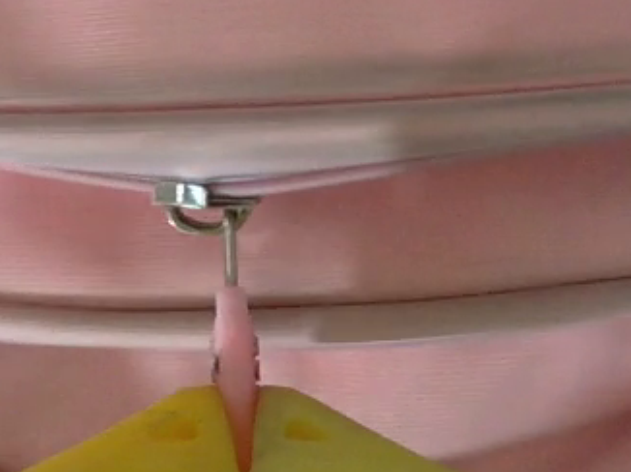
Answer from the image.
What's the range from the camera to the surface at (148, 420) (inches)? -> Its depth is about 3.3in.
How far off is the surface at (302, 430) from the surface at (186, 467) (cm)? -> Somewhere around 1.5cm.
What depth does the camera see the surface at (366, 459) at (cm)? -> The depth is 7.7cm.
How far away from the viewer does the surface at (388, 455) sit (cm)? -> About 7.8cm from the camera.
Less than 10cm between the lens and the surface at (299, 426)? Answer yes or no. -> yes
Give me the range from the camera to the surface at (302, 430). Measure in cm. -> That's 8.4cm.
